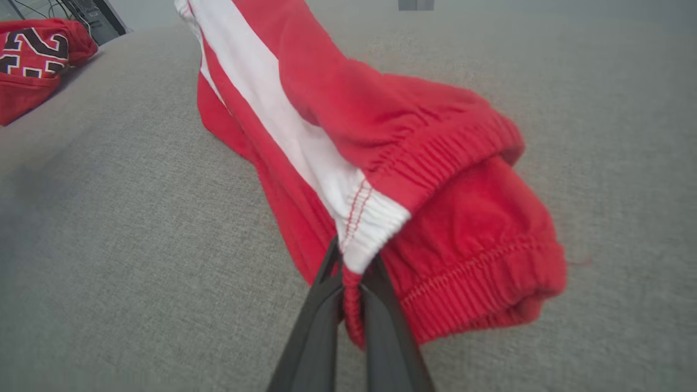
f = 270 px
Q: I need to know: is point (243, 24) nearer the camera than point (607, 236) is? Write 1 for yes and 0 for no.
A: 0
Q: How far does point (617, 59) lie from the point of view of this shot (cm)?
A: 19 cm
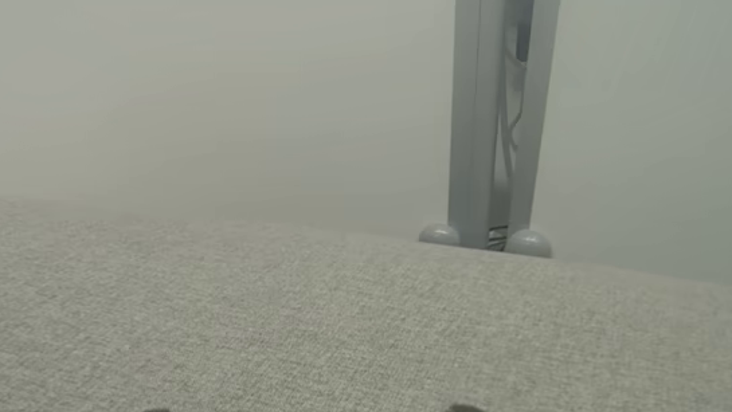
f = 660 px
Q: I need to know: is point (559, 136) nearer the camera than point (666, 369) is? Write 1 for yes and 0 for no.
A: 0
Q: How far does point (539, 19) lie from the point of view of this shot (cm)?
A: 53 cm
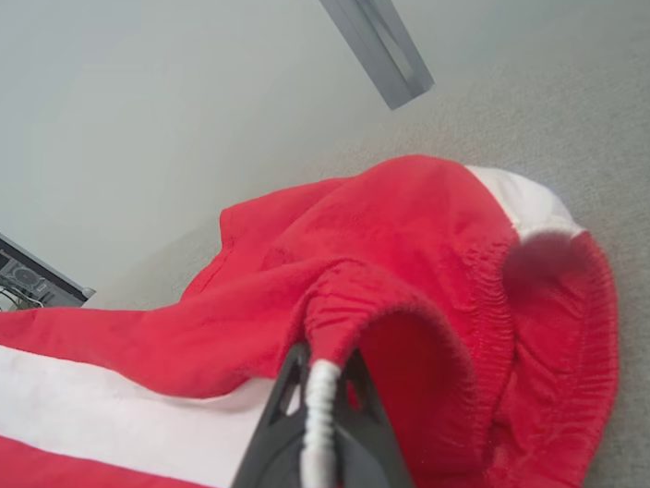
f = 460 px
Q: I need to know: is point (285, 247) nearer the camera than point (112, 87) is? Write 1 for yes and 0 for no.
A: 1
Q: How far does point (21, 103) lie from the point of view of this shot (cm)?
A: 81 cm
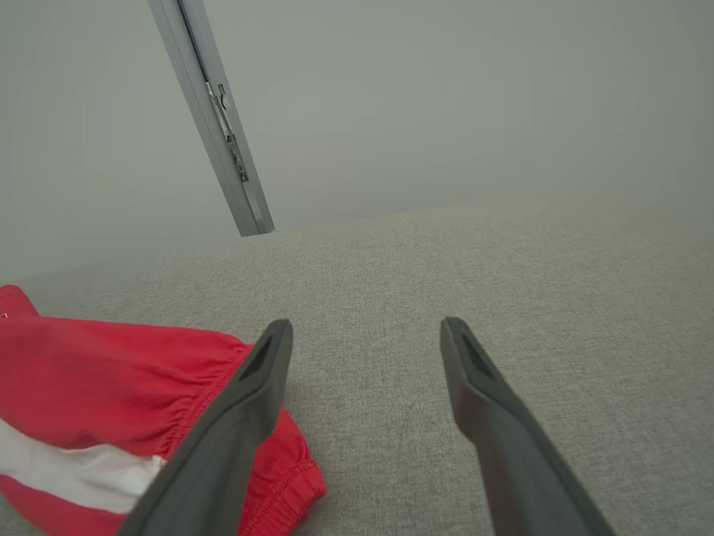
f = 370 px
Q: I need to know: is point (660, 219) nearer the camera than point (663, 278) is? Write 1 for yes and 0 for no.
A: 0
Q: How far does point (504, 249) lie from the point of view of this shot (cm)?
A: 31 cm
